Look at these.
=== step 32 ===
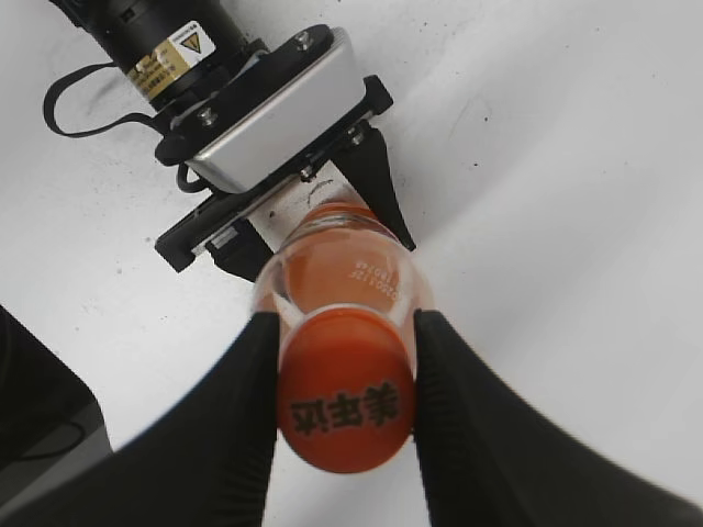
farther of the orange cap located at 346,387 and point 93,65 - Point 93,65
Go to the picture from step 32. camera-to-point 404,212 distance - 34.0 cm
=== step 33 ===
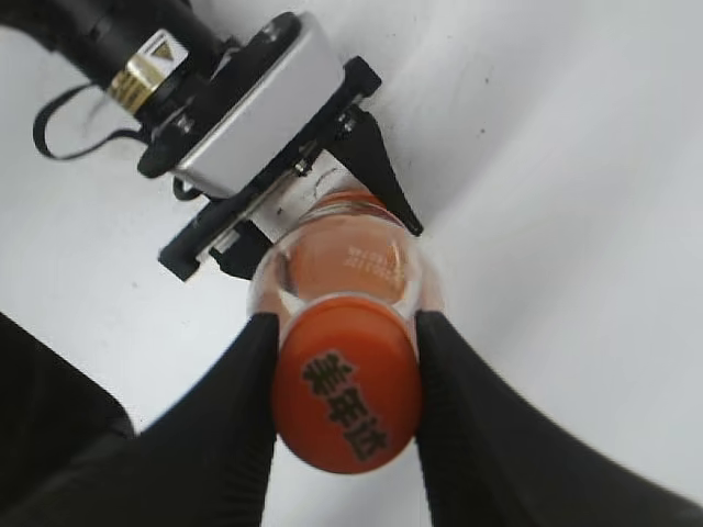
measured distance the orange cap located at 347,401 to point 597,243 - 27.8 cm
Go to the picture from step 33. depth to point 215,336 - 34.1 cm
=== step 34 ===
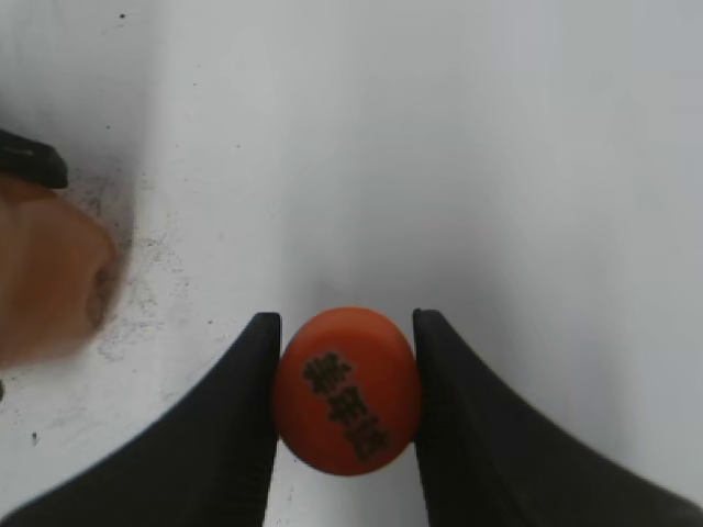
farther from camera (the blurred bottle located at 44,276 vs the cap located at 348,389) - The blurred bottle
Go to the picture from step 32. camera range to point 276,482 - 35.4 cm
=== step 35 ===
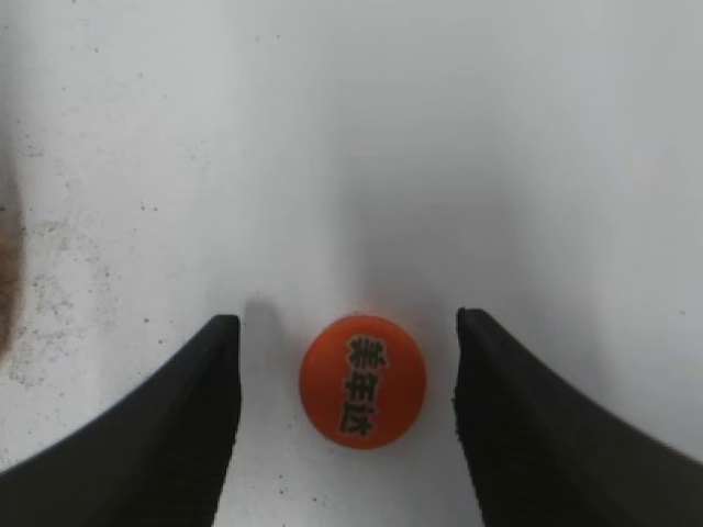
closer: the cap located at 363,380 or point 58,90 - The cap located at 363,380
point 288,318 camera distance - 13.0 cm
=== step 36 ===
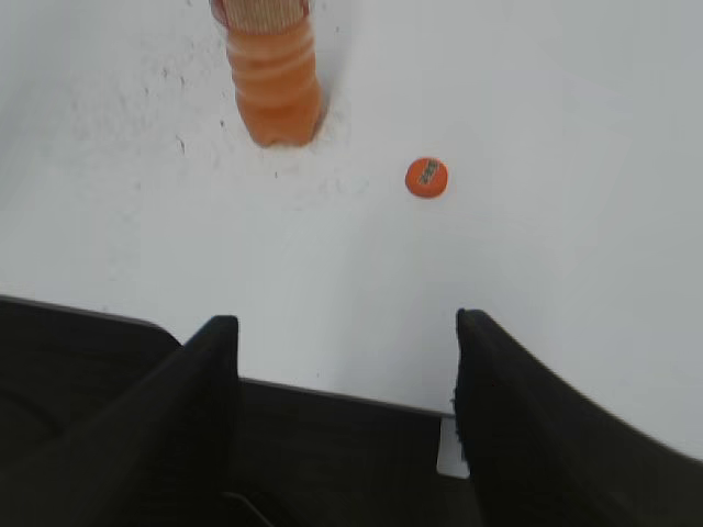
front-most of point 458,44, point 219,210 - Point 219,210
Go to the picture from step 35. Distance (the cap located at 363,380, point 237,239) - 4.6 cm
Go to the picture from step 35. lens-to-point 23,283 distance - 13.7 cm
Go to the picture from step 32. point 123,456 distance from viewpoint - 7.0 cm
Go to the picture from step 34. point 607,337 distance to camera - 17.1 cm
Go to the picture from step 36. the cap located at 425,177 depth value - 36.8 cm
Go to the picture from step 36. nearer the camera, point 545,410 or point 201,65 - Point 545,410
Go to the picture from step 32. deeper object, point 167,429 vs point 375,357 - Point 375,357
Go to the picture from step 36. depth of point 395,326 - 33.1 cm
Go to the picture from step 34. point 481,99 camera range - 18.8 cm
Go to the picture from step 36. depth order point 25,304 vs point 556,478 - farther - Point 25,304
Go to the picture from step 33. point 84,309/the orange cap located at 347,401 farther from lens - Point 84,309
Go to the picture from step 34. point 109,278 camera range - 18.1 cm
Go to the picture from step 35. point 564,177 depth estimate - 12.7 cm
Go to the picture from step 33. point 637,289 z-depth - 33.3 cm
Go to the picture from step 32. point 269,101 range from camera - 18.6 cm
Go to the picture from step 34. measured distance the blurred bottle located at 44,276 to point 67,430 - 5.8 cm
